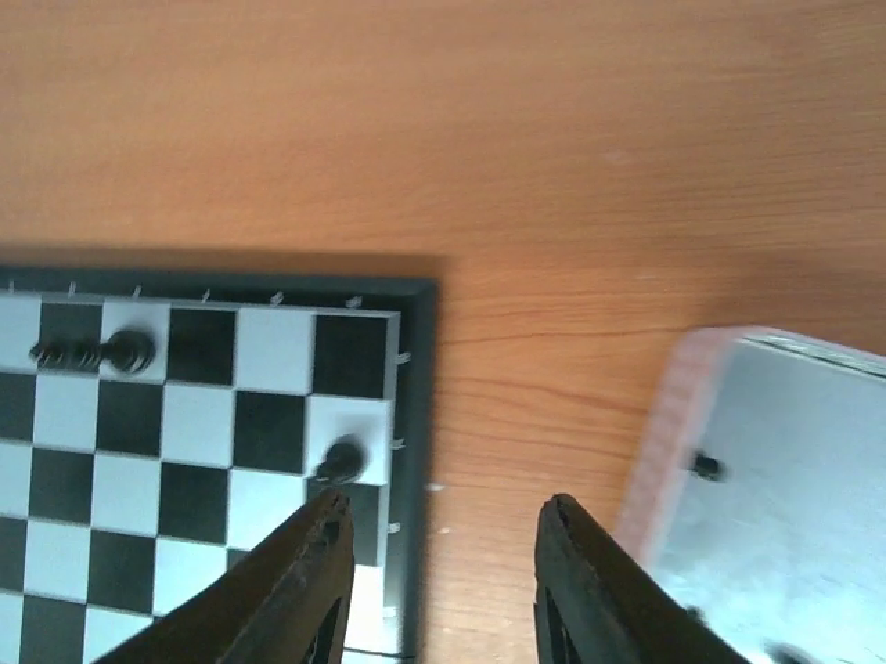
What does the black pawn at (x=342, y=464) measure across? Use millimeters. about 20mm
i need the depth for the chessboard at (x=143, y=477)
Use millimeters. about 220mm
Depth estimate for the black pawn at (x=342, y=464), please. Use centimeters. about 20.0cm
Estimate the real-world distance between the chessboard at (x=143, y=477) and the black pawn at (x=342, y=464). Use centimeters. about 8.8cm
